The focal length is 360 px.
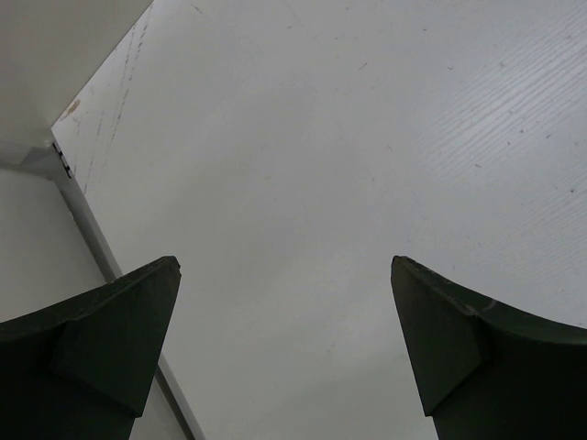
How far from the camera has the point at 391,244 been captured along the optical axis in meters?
0.344

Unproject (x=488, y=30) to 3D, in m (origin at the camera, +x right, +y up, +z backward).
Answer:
(0.170, 0.172, -0.314)

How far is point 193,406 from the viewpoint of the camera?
1.415 ft

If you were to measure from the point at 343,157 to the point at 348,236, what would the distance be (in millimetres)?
81

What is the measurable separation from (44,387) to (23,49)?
1.688 ft

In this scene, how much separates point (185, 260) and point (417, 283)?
1.209 feet

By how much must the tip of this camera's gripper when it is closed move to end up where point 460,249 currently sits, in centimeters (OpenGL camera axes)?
(15.3, -0.6, -17.1)

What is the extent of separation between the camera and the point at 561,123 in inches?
11.49

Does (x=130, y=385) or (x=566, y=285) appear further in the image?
(x=566, y=285)

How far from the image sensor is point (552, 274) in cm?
29.3

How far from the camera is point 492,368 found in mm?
72

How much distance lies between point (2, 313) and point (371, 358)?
0.425 m

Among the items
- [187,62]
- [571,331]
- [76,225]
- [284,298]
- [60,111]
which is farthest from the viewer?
[76,225]

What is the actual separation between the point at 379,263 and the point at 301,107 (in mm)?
183

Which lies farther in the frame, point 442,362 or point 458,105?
point 458,105

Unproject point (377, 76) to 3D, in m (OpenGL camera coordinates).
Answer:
(0.080, 0.146, -0.351)

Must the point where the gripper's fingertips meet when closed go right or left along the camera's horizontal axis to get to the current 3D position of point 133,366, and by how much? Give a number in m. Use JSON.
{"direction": "left", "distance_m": 0.045}

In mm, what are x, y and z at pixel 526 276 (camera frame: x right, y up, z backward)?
(194, -43, -300)

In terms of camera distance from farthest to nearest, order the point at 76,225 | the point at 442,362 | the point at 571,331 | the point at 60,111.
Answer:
1. the point at 76,225
2. the point at 60,111
3. the point at 442,362
4. the point at 571,331

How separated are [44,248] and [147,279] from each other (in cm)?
50.7

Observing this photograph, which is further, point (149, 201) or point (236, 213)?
point (149, 201)

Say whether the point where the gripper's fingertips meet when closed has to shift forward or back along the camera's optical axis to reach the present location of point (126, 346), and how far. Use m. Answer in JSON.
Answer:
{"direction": "back", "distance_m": 0.043}

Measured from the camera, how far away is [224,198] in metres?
0.419

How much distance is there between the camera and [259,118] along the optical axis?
0.403 meters

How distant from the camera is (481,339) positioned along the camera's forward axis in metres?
0.077

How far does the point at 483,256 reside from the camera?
1.027ft

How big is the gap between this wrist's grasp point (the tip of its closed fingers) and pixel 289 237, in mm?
237
